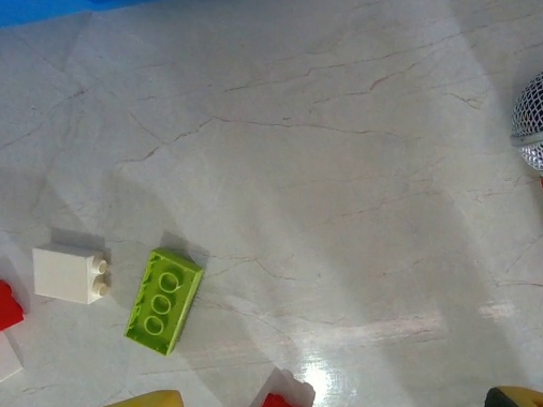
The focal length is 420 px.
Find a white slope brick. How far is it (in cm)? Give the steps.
Location: (69, 272)
Opposite edges: (65, 299), (74, 247)
Size in the image = √((74 - 65)² + (299 - 247)²) = 53 px
True size ≈ 3.4 cm
Depth = focal length × true size / size in the image = 420 × 3.4 / 53 = 26.9 cm
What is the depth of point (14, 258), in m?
0.283
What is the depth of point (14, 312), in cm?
28.4
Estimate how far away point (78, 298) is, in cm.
26.6
